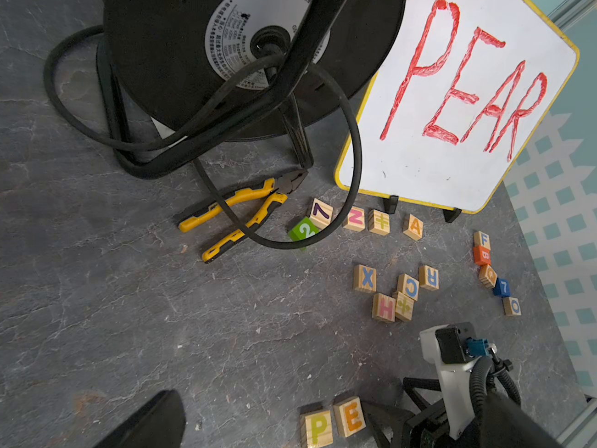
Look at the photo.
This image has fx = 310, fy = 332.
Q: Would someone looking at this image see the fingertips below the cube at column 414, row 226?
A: Yes.
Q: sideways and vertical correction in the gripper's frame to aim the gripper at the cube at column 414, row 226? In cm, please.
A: It's 13.6 centimeters right and 12.3 centimeters down.
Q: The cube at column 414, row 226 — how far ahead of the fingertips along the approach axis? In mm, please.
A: The cube at column 414, row 226: 387 millimeters.
